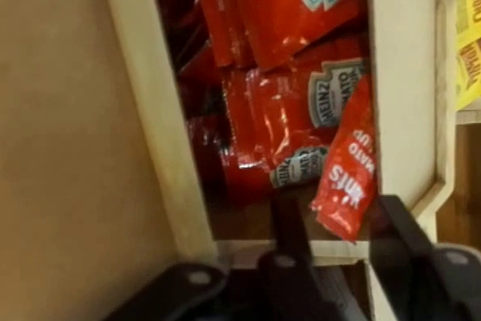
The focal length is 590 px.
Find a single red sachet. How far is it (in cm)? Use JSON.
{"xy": [352, 153], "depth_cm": 18.2}
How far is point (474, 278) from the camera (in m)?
0.12
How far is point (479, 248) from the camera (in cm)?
36.7
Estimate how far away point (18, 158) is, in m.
0.09
